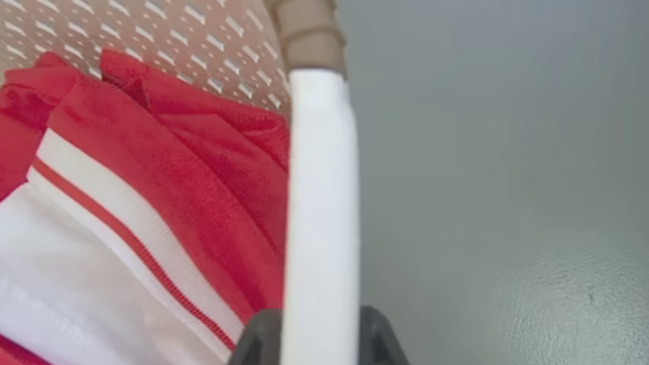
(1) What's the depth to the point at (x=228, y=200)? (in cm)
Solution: 19.1 cm
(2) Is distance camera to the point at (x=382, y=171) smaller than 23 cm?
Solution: no
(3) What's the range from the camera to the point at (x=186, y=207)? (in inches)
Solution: 7.4 in
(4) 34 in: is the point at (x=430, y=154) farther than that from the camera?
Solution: no
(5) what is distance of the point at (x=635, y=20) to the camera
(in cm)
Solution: 36.8 cm
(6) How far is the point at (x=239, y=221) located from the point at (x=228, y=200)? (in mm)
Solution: 8 mm
